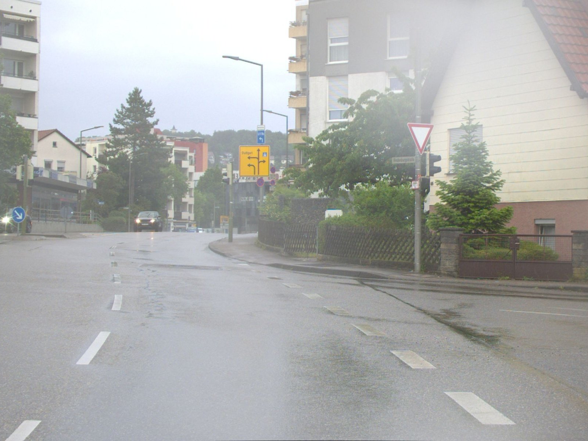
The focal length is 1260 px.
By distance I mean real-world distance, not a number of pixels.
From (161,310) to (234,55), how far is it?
144ft

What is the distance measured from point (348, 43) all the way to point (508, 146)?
1173 inches

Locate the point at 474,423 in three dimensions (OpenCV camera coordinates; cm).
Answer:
(131, 145, 908)

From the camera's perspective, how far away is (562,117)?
104 ft

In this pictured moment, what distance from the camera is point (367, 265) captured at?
3132 cm

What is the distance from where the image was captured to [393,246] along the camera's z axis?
31.3m

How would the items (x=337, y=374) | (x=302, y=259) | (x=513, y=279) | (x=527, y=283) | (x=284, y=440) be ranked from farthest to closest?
(x=302, y=259), (x=513, y=279), (x=527, y=283), (x=337, y=374), (x=284, y=440)

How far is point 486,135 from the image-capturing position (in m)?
34.9

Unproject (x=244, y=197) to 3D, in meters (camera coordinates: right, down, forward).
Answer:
(-1.96, -0.90, 49.37)

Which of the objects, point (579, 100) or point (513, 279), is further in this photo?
point (579, 100)

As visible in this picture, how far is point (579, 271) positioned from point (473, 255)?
2.80 meters

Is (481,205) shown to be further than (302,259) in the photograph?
No

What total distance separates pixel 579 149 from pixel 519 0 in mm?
4799

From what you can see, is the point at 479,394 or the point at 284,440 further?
the point at 479,394

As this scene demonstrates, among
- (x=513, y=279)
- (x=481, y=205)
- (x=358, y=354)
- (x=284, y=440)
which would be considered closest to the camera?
(x=284, y=440)

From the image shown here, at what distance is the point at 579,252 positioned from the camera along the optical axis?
31.2 m

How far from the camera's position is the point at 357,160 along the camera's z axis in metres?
39.7

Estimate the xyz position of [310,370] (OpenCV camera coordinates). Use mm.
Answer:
(152, 1394, 11784)

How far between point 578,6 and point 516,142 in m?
3.87

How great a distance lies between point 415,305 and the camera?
1971cm

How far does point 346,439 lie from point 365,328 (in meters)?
7.67

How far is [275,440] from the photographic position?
8352mm

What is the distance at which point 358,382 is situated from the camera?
11.2 meters
